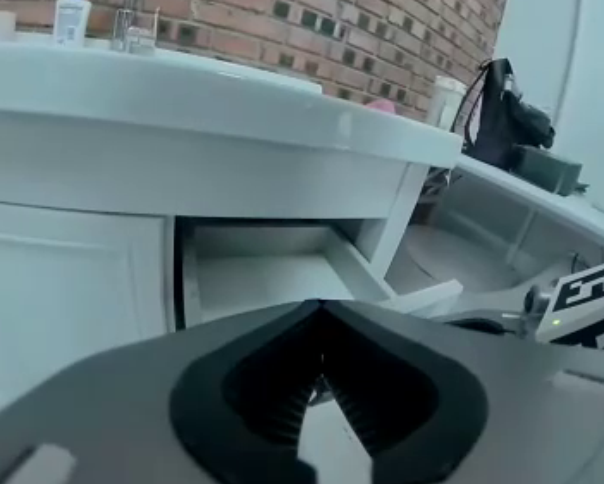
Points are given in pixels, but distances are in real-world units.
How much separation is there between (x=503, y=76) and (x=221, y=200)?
0.801 m

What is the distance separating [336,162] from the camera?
0.900 ft

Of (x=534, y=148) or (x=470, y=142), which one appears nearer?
(x=534, y=148)

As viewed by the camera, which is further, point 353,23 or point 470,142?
point 470,142

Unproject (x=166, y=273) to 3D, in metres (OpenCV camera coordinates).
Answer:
(-0.152, 0.039, 0.284)

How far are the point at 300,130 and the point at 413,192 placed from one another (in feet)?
0.741

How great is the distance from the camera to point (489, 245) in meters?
0.935

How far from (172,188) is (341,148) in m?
0.164

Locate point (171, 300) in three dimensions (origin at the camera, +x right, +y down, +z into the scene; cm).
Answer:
(-15.6, 7.5, 30.5)

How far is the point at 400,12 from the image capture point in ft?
1.949

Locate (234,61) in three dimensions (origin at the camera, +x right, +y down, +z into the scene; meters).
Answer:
(-0.180, -0.446, 0.544)

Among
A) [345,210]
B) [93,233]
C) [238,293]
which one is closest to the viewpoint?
[93,233]

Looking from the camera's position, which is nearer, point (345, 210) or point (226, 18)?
point (345, 210)

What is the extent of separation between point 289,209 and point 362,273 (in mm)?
162

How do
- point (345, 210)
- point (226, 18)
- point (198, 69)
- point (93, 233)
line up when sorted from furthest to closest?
point (226, 18) > point (345, 210) > point (93, 233) > point (198, 69)

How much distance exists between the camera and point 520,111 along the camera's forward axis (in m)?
0.505

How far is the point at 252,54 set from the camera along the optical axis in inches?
21.55

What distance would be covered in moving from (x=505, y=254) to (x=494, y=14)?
43.32 inches

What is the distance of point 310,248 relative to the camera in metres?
0.450

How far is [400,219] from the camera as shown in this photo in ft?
1.244

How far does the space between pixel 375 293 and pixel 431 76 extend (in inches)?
35.54

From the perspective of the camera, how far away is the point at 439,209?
3.711ft

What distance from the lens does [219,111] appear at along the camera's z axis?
17.5cm
